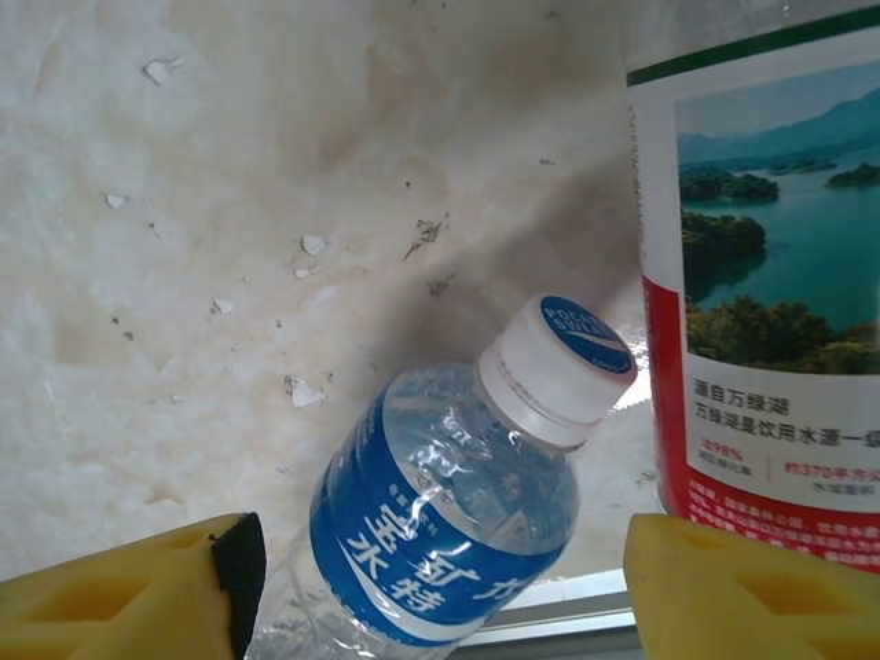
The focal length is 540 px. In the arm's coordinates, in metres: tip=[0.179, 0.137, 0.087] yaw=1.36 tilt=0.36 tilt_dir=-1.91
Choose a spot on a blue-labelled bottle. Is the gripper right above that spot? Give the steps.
Blue-labelled bottle: at (425, 523)
Spot straight below the gripper: (496, 434)
Gap right in the picture ~ -0.011 m
Gap up in the picture ~ -0.015 m
Picture right, in the arm's axes = (cos(yaw), sin(yaw)) = (cos(1.36), sin(1.36)) = (0.209, 0.978)
Picture up, in the arm's axes = (-sin(yaw), cos(yaw)) = (-0.978, 0.209)
Move = gap right * picture right + gap up * picture up = -0.011 * (0.209, 0.978) + (-0.015) * (-0.978, 0.209) = (0.012, -0.014) m
Goal = tip + move = (0.179, 0.137) + (0.012, -0.014) = (0.191, 0.123) m
Distance to move = sqrt(0.012**2 + (-0.014)**2) = 0.018 m
Lined up (within 0.02 m)? 0.018 < 0.02, so yes
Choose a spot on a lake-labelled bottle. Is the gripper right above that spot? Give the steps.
Lake-labelled bottle: at (772, 304)
Spot straight below the gripper: (496, 434)
Gap right in the picture ~ 0.044 m
Gap up in the picture ~ 0.042 m
Picture right, in the arm's axes = (cos(yaw), sin(yaw)) = (cos(1.36), sin(1.36)) = (0.209, 0.978)
Picture up, in the arm's axes = (-sin(yaw), cos(yaw)) = (-0.978, 0.209)
Move = gap right * picture right + gap up * picture up = 0.044 * (0.209, 0.978) + 0.042 * (-0.978, 0.209) = (-0.032, 0.052) m
Goal = tip + move = (0.179, 0.137) + (-0.032, 0.052) = (0.147, 0.189) m
Distance to move = sqrt((-0.032)**2 + 0.052**2) = 0.061 m
Lined up (within 0.02 m)? 0.061 >= 0.02, so no
